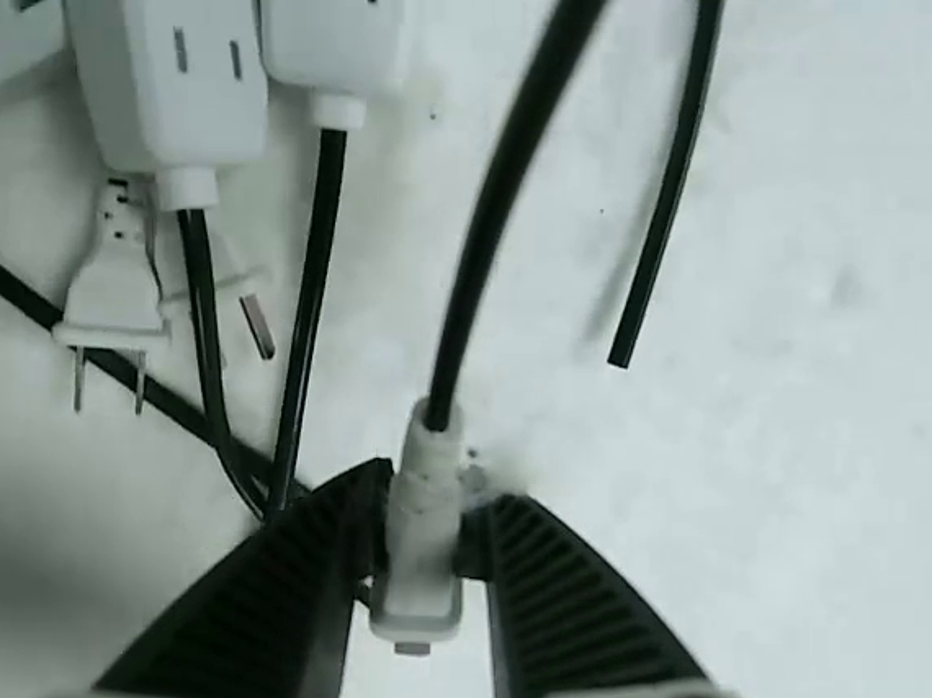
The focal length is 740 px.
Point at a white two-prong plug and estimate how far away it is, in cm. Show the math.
Pixel: (113, 293)
Edge pixels: (71, 285), (162, 317)
Apparent size = √((162 - 71)² + (317 - 285)²) = 96 px
Real size ≈ 2.0 cm
Distance from the camera = focal length × real size / apparent size = 740 × 2.0 / 96 = 15.4 cm
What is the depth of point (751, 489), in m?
0.191
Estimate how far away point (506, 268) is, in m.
0.173
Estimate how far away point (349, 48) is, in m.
0.141
